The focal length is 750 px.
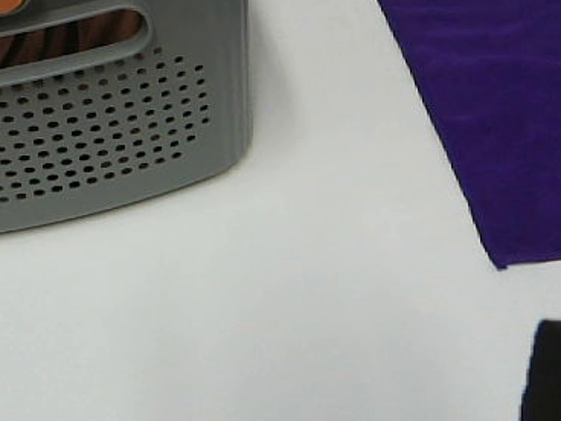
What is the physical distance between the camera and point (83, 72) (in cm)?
37.0

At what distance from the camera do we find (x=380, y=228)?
44.8 cm

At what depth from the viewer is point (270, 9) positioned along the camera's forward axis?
583mm

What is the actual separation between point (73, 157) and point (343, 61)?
0.721 ft

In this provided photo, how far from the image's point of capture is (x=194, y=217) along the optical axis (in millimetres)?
457

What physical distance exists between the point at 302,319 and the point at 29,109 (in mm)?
182

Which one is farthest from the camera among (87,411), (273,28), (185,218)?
(273,28)

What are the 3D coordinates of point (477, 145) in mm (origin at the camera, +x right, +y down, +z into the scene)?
(124, -41, 485)

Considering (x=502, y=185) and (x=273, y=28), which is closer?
(x=502, y=185)

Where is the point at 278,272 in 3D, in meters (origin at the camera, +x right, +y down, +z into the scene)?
(-0.001, 0.035, 0.431)

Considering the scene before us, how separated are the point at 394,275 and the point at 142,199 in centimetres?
15.8

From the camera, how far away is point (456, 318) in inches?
16.15

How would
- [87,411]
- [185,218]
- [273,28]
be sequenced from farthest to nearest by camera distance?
[273,28] > [185,218] > [87,411]

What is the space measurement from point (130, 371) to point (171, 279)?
0.06 meters

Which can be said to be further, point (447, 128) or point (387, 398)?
point (447, 128)

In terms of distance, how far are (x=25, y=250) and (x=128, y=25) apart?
0.509 feet

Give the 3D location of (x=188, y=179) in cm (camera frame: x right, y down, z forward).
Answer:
(-5.7, -1.9, 46.4)

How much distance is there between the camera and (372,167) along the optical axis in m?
0.48

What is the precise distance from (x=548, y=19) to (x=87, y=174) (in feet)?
1.15

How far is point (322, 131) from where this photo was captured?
49.9 cm

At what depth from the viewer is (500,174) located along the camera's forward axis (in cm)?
46.9

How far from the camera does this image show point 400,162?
18.90 inches
